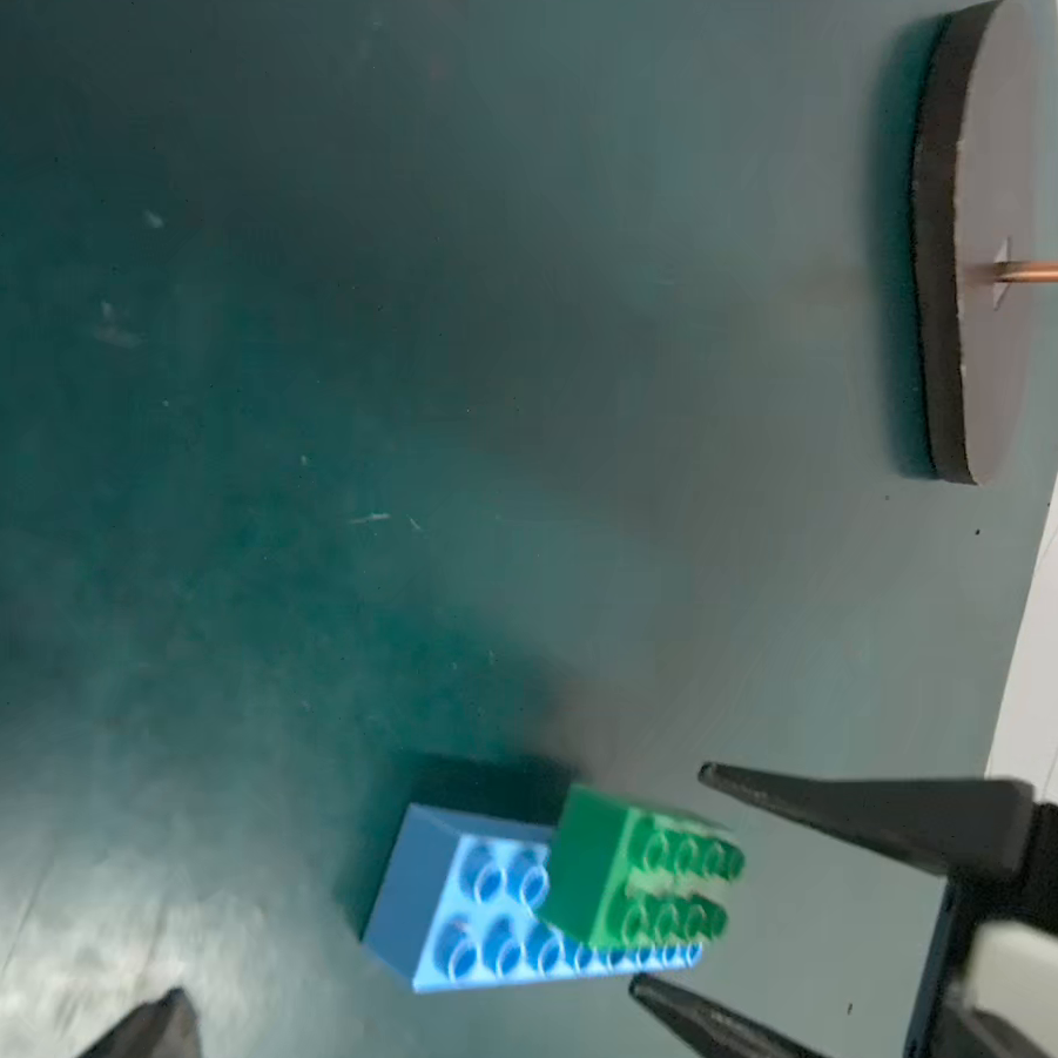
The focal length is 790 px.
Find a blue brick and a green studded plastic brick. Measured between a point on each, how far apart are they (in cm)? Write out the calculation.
Blue brick: at (458, 932), depth: about 17.1 cm
Green studded plastic brick: at (646, 869), depth: about 18.8 cm
Offset across the image: about 4.3 cm
Depth offset = 18.8 - 17.1 = 1.7 cm
Total distance = sqrt(offset across the image^2 + depth offset^2) = sqrt(4.3^2 + 1.7^2) = 4.6 cm
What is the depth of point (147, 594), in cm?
12.7
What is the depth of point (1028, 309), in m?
0.437
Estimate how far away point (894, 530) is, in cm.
39.2
